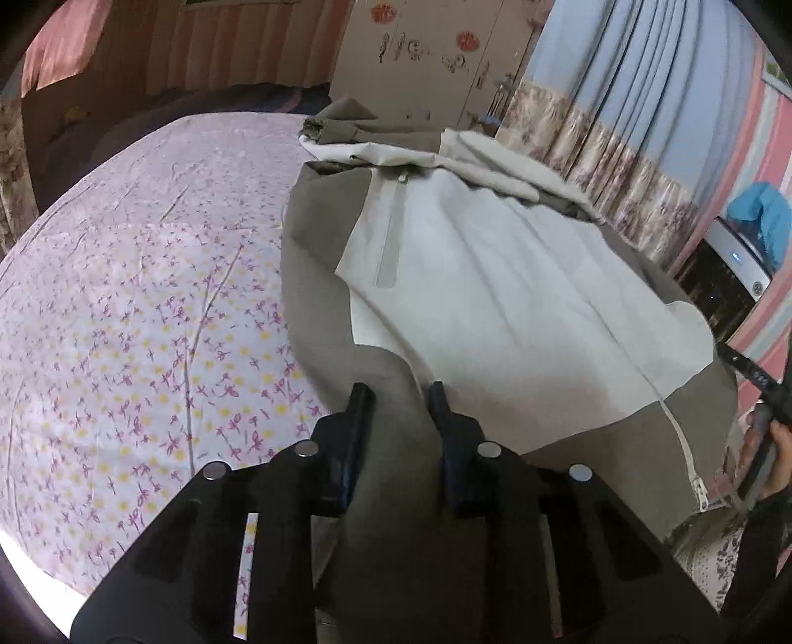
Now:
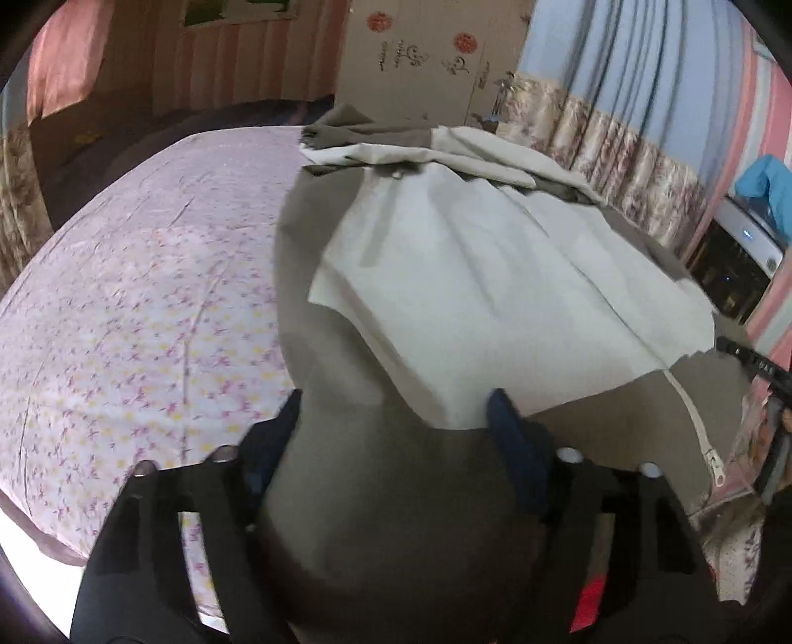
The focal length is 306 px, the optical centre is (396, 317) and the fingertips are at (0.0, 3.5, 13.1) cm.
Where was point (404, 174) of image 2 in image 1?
[409, 177]
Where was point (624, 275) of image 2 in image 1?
[620, 296]
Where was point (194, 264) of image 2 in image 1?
[188, 270]
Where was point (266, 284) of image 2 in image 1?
[271, 299]
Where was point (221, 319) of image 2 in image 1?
[223, 339]
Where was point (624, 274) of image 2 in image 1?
[621, 295]
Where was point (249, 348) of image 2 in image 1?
[257, 375]
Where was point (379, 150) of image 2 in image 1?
[387, 152]
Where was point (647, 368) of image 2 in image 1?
[644, 397]
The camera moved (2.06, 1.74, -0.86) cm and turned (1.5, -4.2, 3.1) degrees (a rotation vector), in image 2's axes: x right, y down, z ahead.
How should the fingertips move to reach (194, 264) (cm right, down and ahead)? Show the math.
In image 1: (188, 270)
Lens distortion: too large to triangulate
Depth by eye ~ 17.3 cm
Right of the camera ~ -13.7 cm
Down from the camera ~ -3.5 cm
From the fingertips = (right, down, depth) - fingertips = (-13.7, -3.5, 17.3) - (0.0, 3.5, 13.1) = (-13.7, -7.0, 4.2) cm
Would the fingertips close on that exact spot? no
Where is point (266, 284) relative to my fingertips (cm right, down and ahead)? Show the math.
In image 1: (271, 299)
Lens distortion: too large to triangulate
Depth by eye ~ 17.0 cm
Right of the camera ~ -7.8 cm
Down from the camera ~ -1.9 cm
From the fingertips = (right, down, depth) - fingertips = (-7.8, -1.9, 17.0) - (0.0, 3.5, 13.1) = (-7.8, -5.4, 3.9) cm
Would the fingertips close on that exact spot? no
